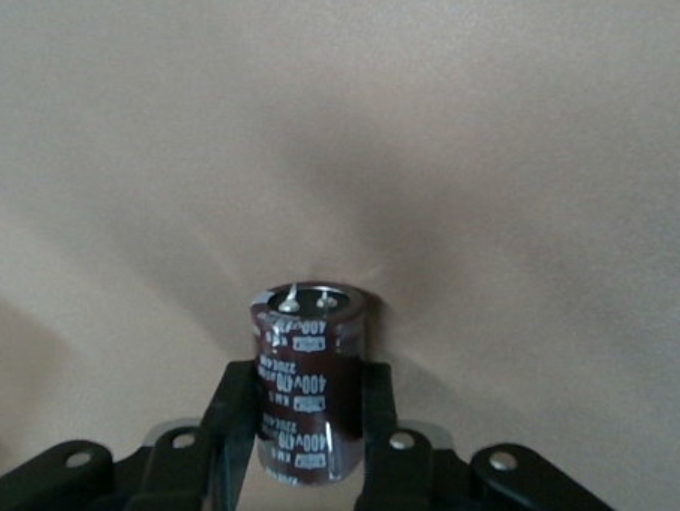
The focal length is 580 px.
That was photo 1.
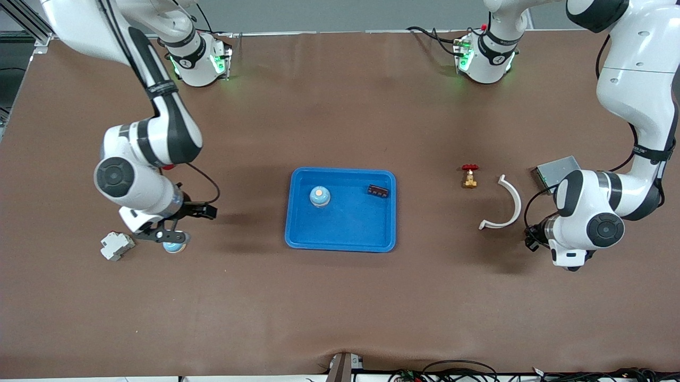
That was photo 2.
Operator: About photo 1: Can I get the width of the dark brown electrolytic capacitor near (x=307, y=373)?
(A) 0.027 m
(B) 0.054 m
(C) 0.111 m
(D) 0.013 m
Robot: A
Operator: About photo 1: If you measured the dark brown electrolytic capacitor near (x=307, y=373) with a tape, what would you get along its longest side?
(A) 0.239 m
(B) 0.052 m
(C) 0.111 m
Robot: B
